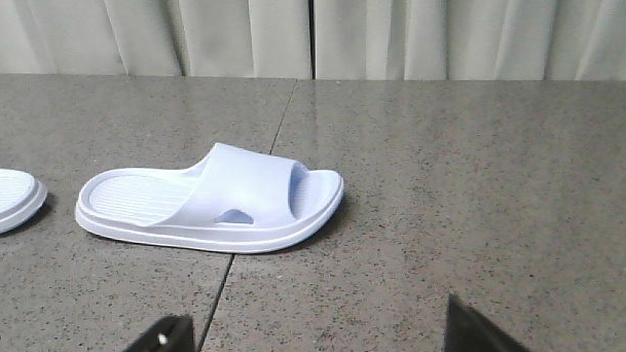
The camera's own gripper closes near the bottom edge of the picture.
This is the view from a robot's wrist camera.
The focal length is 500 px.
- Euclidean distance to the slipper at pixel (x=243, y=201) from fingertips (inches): 12.1
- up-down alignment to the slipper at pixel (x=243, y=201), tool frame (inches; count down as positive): 2.7
